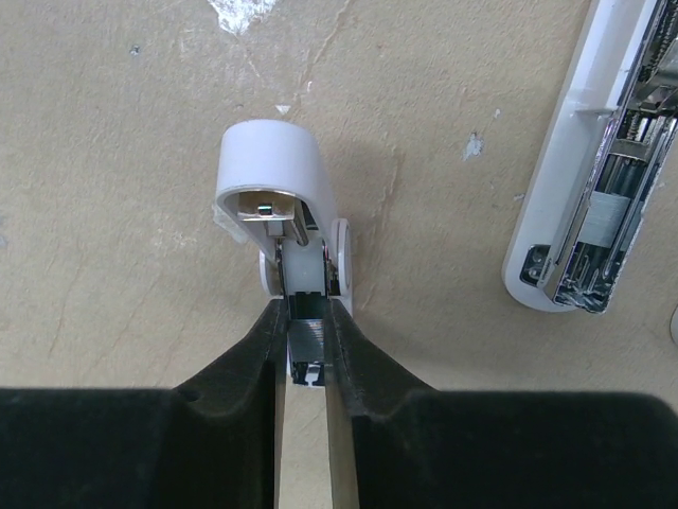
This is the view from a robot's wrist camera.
Compare the depth of the spot at pixel [362, 28] and the spot at pixel [640, 72]; which is closer to the camera?
a. the spot at pixel [362, 28] b. the spot at pixel [640, 72]
-> b
Taking depth into account, what's the distance between the spot at pixel [591, 90] and the spot at pixel [497, 118]? In inches, please. No need to be exact.
-> 1 inch
How far off is the spot at pixel [588, 101] from whoever took this picture? In inches, please. No need to be exact.
-> 5 inches
From the camera's point of view, is the spot at pixel [591, 90] more than 3.9 inches away?
a. No b. Yes
-> b
